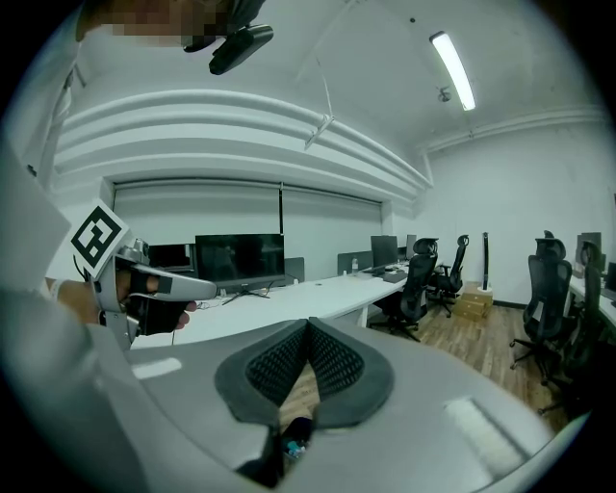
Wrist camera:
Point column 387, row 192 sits 2.12 meters from the camera.
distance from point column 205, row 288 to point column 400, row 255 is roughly 2.70 meters
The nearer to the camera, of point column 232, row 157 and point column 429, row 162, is point column 232, row 157.
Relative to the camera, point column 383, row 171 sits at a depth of 1.90 meters.
